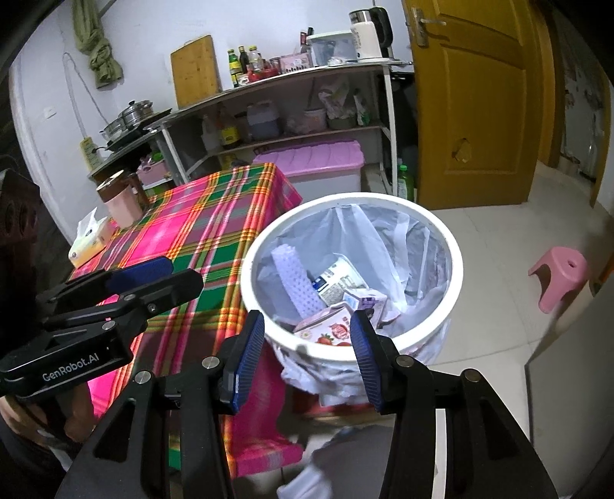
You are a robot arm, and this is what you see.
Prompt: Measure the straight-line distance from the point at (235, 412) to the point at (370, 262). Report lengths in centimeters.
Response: 33.1 centimeters

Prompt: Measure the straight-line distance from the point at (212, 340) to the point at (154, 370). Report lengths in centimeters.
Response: 7.9 centimeters

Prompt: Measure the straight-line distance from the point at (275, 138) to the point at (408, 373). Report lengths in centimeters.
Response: 126.4 centimeters

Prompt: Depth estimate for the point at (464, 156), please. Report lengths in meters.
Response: 0.838 meters

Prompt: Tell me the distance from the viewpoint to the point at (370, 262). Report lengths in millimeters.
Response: 366 millimeters

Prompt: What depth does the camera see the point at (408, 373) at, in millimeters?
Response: 69 millimeters

